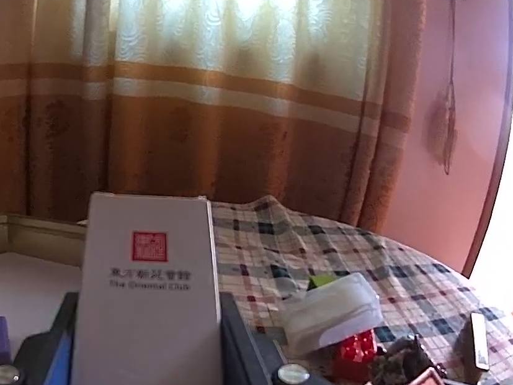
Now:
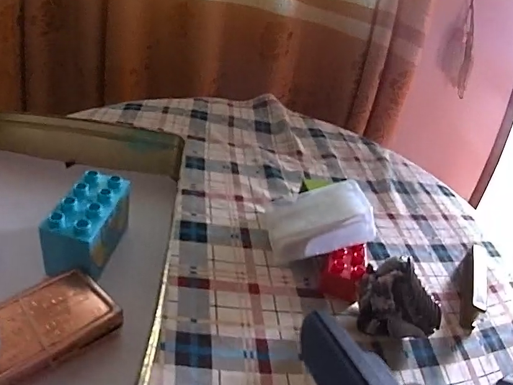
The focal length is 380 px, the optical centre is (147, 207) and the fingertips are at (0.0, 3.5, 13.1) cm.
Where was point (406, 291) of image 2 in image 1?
[415, 365]
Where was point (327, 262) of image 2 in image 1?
[340, 350]
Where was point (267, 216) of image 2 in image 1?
[280, 314]
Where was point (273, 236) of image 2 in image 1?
[288, 332]
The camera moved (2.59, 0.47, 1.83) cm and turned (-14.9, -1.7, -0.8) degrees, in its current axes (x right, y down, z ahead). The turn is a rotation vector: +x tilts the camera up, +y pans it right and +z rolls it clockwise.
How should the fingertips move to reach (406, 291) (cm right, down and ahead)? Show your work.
In image 1: (415, 365)
Lens distortion: too large to triangulate
Estimated depth ≈ 18.2 cm
Right of the camera ≈ 15.2 cm
Down from the camera ≈ 4.9 cm
Offset = (right, down, depth) - fingertips = (15.2, 4.9, 18.2) - (0.0, 3.5, 13.1) = (15.2, 1.4, 5.1) cm
Between the fingers? no
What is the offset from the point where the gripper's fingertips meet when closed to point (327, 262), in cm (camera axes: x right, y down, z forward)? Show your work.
In image 1: (340, 350)
Lens distortion: too large to triangulate
Estimated depth ≈ 24.3 cm
Right of the camera ≈ 12.6 cm
Down from the camera ≈ 3.9 cm
Offset = (right, down, depth) - fingertips = (12.6, 3.9, 24.3) - (0.0, 3.5, 13.1) = (12.6, 0.4, 11.2) cm
Between the fingers? no
